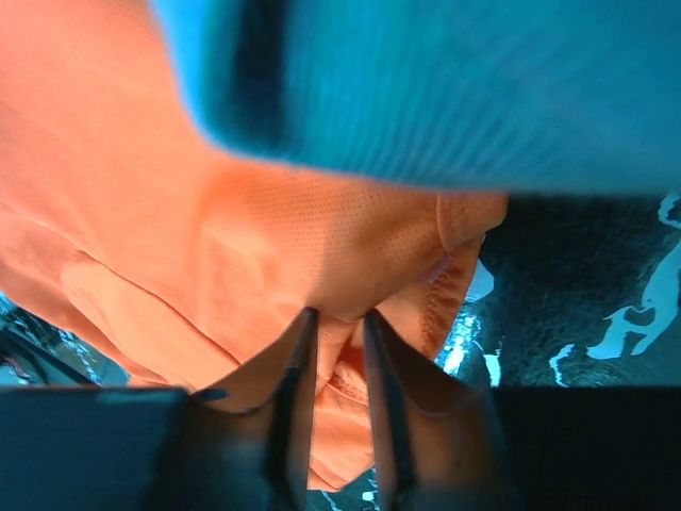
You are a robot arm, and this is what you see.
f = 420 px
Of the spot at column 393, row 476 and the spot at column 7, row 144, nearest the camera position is the spot at column 393, row 476.
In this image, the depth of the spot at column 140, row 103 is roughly 6.3 inches.
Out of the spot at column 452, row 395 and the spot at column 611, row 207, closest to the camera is the spot at column 452, row 395.
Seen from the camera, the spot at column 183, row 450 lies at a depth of 1.5 inches.
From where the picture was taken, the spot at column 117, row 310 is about 9.9 inches away.
